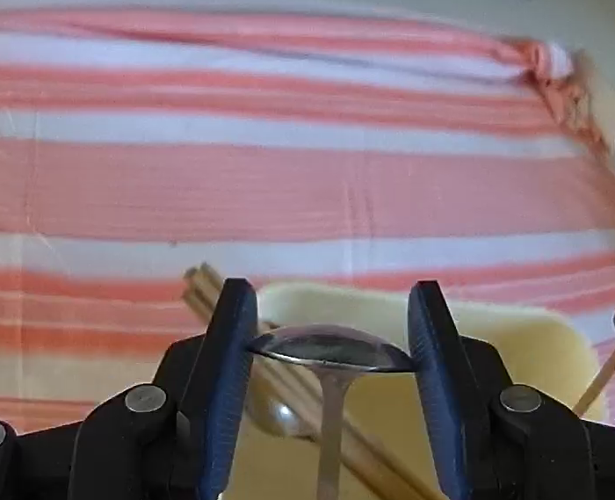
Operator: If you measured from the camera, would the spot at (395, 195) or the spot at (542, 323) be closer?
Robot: That would be the spot at (542, 323).
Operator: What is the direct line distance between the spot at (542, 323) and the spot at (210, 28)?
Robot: Somewhere around 13.6 inches.
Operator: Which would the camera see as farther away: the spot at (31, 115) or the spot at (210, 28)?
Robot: The spot at (210, 28) is more distant.
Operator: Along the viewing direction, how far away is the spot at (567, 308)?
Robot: 15.2 inches.
